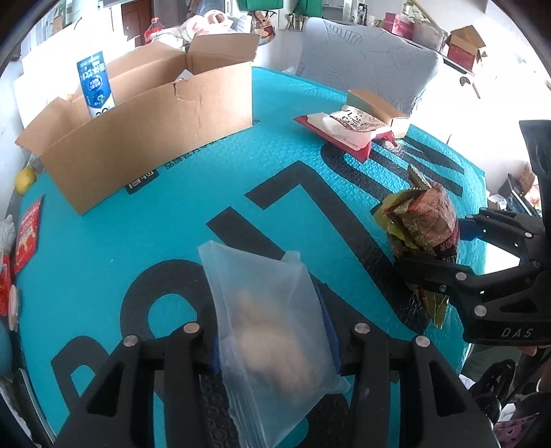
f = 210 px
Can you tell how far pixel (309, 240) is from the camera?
5.8 inches.
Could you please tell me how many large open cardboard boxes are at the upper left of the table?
There is one large open cardboard box there.
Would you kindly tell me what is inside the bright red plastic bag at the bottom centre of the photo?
The bag there is translucent whitish, not red.
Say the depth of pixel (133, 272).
5.0 inches.
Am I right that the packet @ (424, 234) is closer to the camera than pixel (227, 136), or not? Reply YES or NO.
YES.
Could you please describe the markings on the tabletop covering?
Bold black shapes and stripes on teal.
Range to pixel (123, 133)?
5.2 inches.
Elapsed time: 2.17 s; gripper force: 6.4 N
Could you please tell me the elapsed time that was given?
2.17 s
